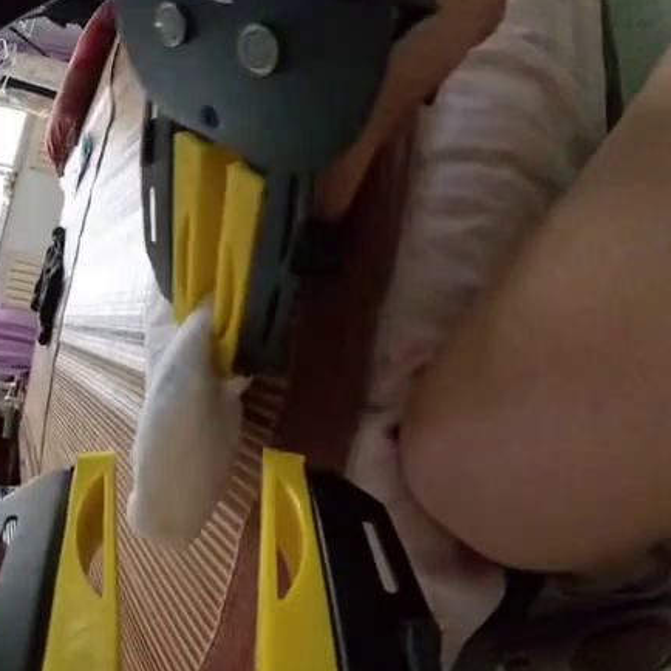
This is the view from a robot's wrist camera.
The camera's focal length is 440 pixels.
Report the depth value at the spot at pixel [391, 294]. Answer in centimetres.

Approximately 33.0 centimetres.

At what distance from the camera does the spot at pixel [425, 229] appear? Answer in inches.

Approximately 12.4 inches.

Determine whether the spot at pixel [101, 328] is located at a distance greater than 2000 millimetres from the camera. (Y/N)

N.

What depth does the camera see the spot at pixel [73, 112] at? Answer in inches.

Approximately 71.3 inches.

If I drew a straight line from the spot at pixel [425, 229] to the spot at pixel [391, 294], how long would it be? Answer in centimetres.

Approximately 5.2 centimetres.

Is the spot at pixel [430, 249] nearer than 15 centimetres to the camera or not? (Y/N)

N.

